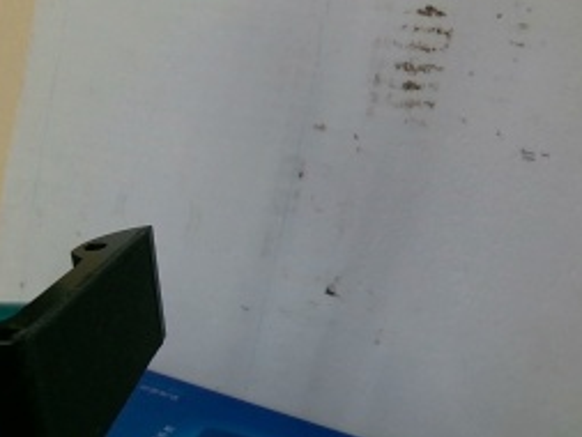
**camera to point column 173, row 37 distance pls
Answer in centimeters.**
About 33.9 cm

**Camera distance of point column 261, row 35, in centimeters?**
About 32.4 cm

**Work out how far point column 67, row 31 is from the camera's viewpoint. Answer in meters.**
About 0.359 m

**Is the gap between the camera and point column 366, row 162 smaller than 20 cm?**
No

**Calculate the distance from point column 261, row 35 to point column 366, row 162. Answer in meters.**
About 0.105 m

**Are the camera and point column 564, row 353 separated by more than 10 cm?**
Yes

